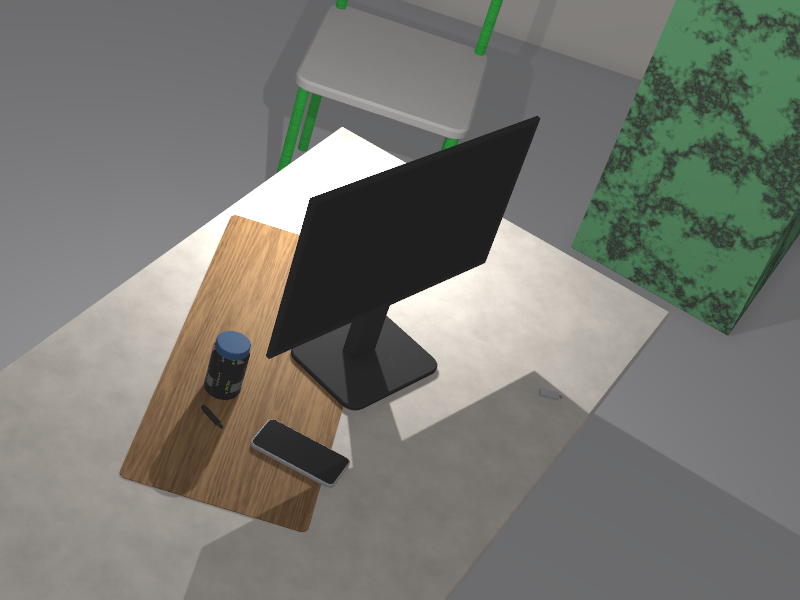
Report the depth value at the monitor @ (391, 261). Answer: 2.45 m
Report the depth value at pixel (447, 172). Answer: 2.40 m
Report the depth value at pixel (403, 369). Answer: 2.61 m
Report the depth value at the phone @ (300, 453). Answer: 2.40 m
Report the depth value at the jar @ (227, 365). Answer: 2.40 m
Report the depth value at pixel (282, 350). Answer: 2.38 m
Tell me the distance from the camera to pixel (494, 319). Answer: 2.79 m
